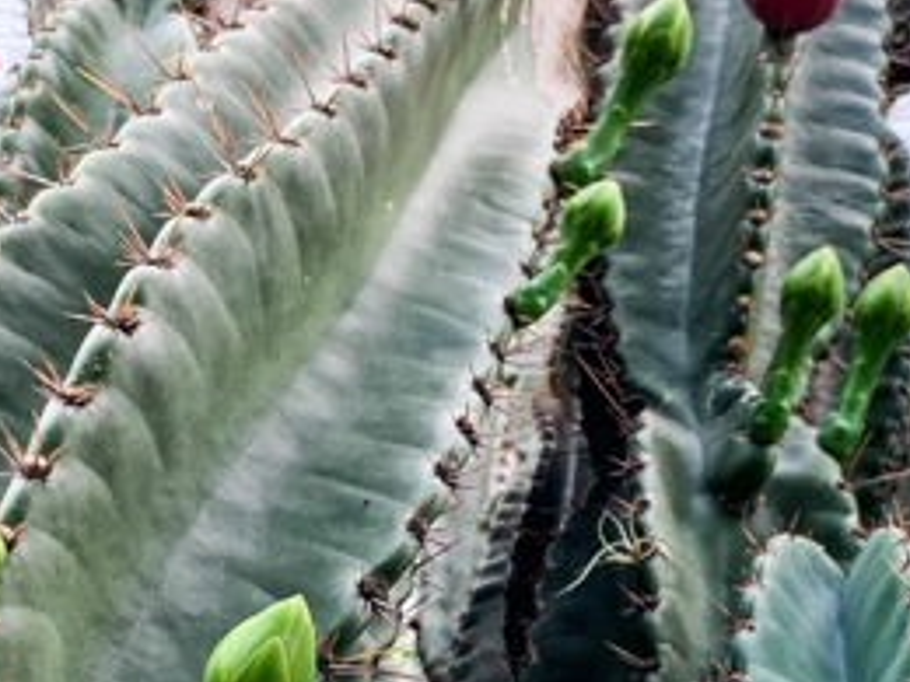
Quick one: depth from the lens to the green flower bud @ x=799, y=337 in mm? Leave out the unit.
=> 1082
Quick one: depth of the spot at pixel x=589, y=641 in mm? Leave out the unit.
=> 1116
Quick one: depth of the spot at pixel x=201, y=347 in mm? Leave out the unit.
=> 925
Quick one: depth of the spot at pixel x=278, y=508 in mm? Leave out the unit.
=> 939
